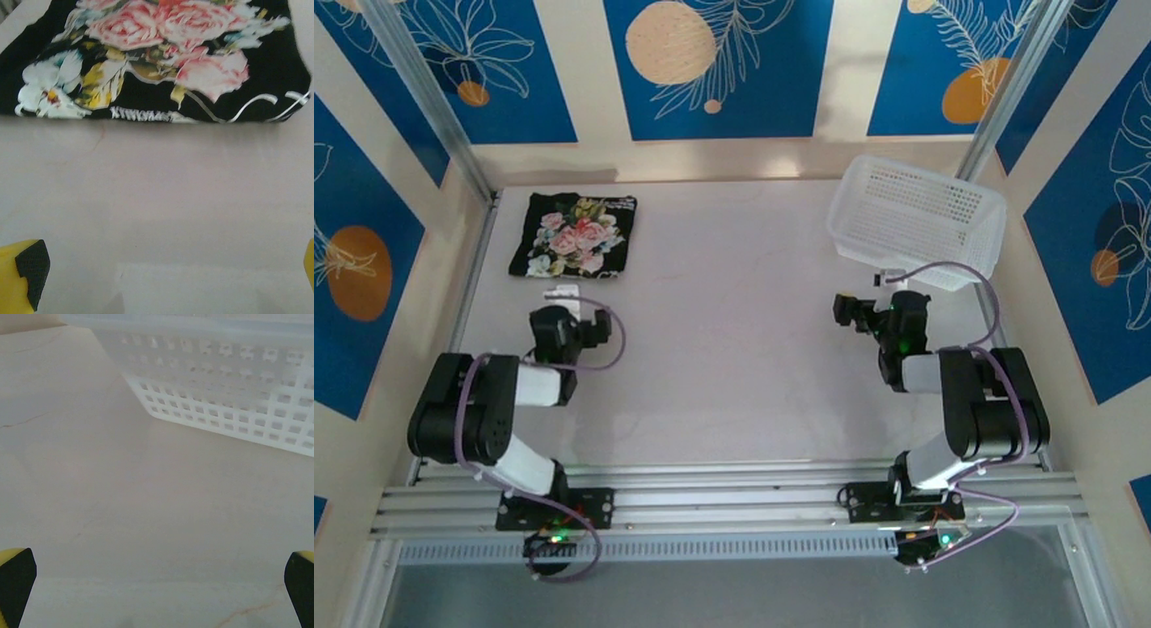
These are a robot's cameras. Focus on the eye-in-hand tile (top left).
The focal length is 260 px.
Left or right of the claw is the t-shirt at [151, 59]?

From what I can see, left.

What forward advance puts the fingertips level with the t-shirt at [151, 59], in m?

0.125 m or so.

